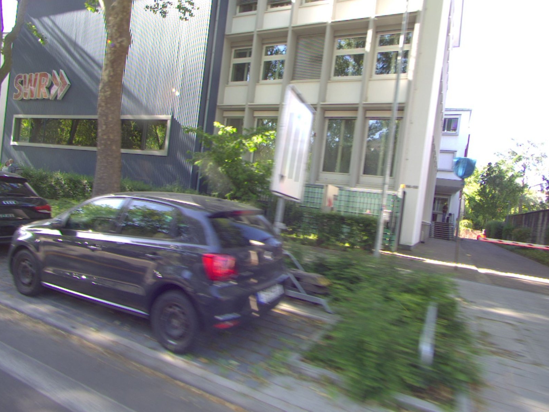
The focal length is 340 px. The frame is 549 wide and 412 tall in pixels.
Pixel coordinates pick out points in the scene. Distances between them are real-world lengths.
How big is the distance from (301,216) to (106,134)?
19.2 feet

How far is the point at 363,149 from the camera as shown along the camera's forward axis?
47.0 ft

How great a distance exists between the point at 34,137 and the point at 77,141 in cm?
394

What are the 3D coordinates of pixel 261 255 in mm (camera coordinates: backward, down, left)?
(-3551, 499, 133)

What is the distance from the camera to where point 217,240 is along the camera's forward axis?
3305 millimetres

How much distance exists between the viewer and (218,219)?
3.44m

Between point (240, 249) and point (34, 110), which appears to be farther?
point (34, 110)

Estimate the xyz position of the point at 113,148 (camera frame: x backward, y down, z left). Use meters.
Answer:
(-8.74, -1.39, 4.04)

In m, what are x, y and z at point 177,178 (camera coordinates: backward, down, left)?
(-16.60, -1.29, 4.68)

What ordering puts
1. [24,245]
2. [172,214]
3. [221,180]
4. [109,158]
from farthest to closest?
[221,180]
[109,158]
[24,245]
[172,214]

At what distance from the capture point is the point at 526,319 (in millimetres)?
5478

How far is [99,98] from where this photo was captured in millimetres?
8519

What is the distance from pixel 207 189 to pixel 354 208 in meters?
7.36

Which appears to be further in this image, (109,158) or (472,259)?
(472,259)

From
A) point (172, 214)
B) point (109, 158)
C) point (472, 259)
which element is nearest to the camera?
point (172, 214)

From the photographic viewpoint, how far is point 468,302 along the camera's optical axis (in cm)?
580

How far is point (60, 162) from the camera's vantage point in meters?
20.8

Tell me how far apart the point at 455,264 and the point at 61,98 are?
74.3 feet

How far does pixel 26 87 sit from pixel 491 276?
27175 mm

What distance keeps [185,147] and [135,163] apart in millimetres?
3360

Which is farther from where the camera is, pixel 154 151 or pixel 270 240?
pixel 154 151

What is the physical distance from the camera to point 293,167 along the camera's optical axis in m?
5.69

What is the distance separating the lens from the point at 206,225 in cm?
330
